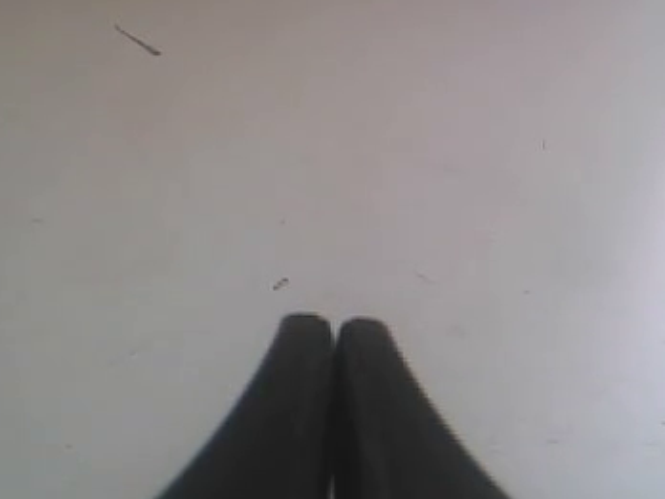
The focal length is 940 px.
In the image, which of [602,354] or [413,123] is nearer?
[602,354]

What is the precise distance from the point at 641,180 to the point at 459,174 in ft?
0.262

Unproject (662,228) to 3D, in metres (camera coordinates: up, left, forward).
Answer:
(0.009, -0.134, 0.387)

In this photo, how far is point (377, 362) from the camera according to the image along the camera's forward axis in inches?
4.16

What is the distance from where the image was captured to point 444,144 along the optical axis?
0.416m

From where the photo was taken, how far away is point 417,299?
1.131ft

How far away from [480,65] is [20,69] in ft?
0.731

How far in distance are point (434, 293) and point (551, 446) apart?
69 millimetres

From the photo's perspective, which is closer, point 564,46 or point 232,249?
point 232,249

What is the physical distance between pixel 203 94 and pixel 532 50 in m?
0.177

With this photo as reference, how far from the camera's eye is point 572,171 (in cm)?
41.1

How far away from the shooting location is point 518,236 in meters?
0.376

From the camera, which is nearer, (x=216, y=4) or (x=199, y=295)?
(x=199, y=295)

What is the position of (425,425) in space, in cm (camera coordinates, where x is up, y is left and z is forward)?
(-1.6, -0.9, 9.3)

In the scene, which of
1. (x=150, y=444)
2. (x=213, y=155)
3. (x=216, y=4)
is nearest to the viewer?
(x=150, y=444)

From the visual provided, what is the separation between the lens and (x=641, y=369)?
1.084 feet

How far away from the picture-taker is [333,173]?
0.394 metres

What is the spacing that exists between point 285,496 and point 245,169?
0.317 metres

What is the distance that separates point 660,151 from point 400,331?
0.172 m

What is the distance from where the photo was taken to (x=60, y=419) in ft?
0.968

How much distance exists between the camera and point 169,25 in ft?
1.542

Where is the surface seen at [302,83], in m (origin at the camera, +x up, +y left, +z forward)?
(0.079, 0.014, 0.442)

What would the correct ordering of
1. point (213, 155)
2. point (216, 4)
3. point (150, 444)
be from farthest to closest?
point (216, 4)
point (213, 155)
point (150, 444)
